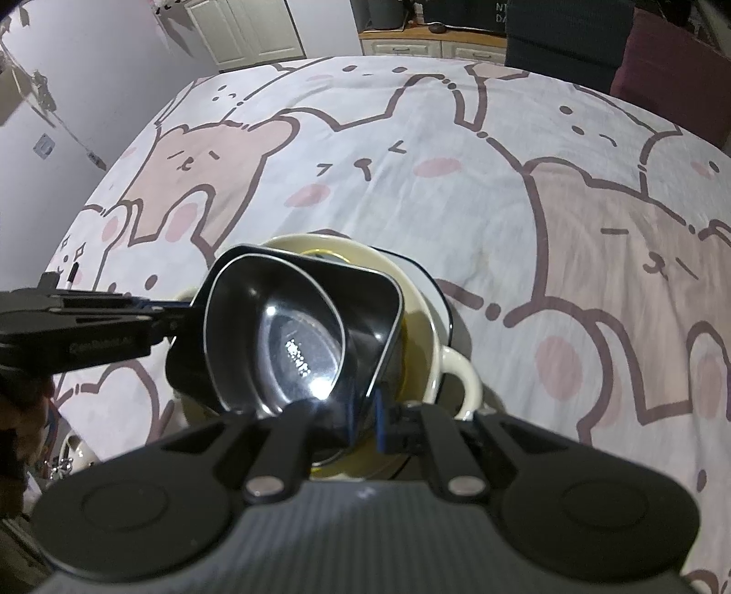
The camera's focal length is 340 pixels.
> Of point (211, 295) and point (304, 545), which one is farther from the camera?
point (211, 295)
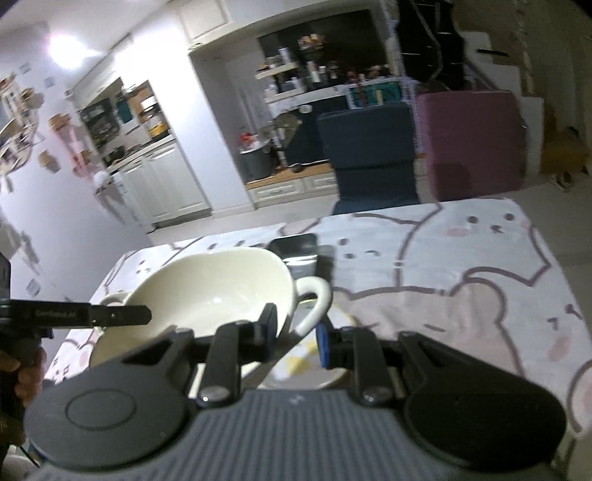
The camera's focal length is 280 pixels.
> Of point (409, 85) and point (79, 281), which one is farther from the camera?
point (409, 85)
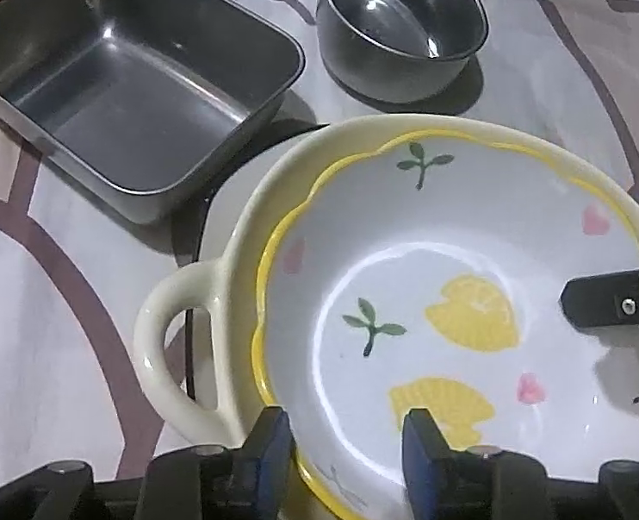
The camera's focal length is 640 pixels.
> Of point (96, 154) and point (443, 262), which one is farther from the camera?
point (96, 154)
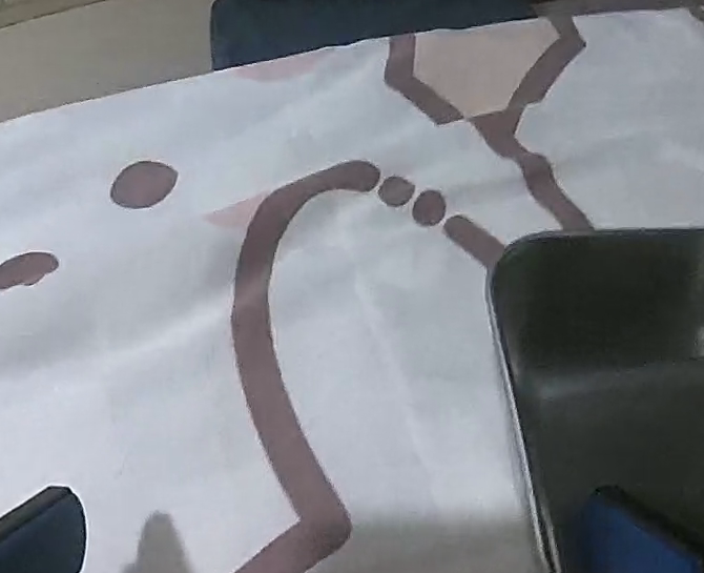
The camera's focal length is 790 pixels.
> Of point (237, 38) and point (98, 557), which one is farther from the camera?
point (237, 38)
